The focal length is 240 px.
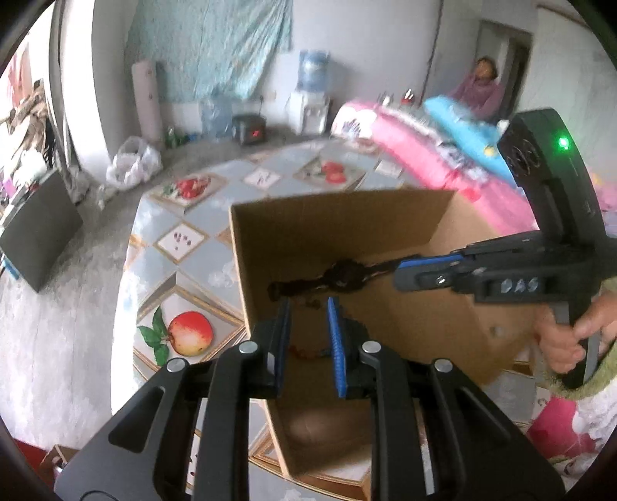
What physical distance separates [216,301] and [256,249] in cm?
7.7

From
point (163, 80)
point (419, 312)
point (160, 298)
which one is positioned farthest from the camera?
point (163, 80)

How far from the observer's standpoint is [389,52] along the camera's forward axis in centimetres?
156.6

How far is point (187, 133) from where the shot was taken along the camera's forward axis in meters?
1.64

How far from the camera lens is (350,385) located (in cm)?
6.4

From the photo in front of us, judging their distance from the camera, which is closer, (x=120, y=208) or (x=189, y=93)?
(x=120, y=208)

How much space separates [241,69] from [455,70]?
7.409ft

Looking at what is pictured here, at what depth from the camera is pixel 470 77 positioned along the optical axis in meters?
1.24

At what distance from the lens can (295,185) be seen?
0.43 meters

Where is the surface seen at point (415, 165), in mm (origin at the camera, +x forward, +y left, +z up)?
(566, -282, 215)

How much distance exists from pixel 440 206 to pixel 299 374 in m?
0.28

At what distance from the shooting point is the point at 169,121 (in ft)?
4.92

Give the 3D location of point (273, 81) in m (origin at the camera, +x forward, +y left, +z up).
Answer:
(1.599, 0.300, 1.358)

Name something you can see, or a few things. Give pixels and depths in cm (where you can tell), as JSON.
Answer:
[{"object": "table", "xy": [185, 216], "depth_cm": 34.1}, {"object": "reddish beaded strand", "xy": [309, 353]}]

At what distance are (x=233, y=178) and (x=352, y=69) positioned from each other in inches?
77.24

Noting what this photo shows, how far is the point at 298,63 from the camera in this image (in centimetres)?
153.0

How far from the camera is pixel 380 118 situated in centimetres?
69.4

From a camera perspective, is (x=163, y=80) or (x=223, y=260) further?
(x=163, y=80)
